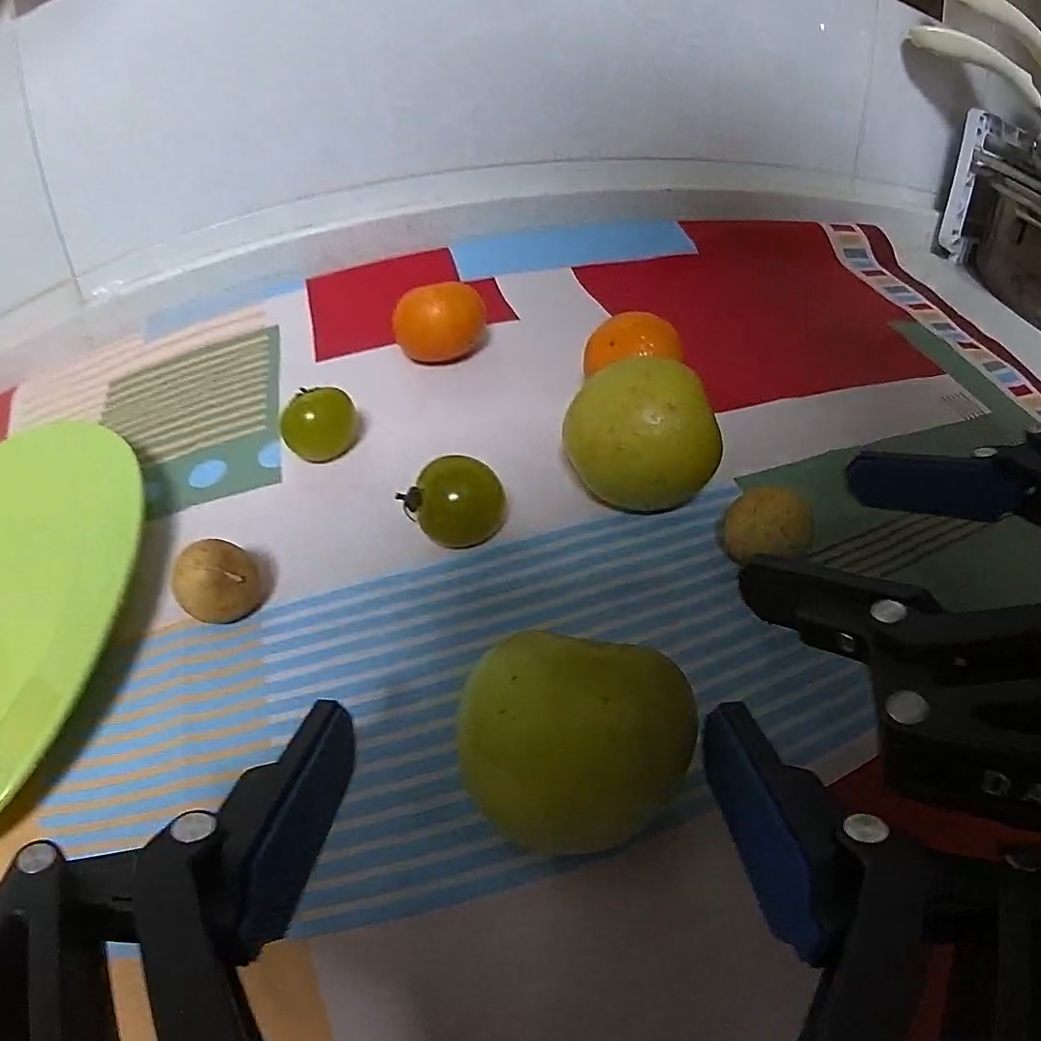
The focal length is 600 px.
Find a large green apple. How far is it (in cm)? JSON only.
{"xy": [575, 734], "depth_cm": 10.0}
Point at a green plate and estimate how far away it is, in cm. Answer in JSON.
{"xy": [31, 532], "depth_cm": 18.9}
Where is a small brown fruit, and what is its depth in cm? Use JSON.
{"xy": [214, 581], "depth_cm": 15.6}
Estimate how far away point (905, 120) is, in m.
0.341
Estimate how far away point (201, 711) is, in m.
0.148
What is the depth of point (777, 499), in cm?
16.7
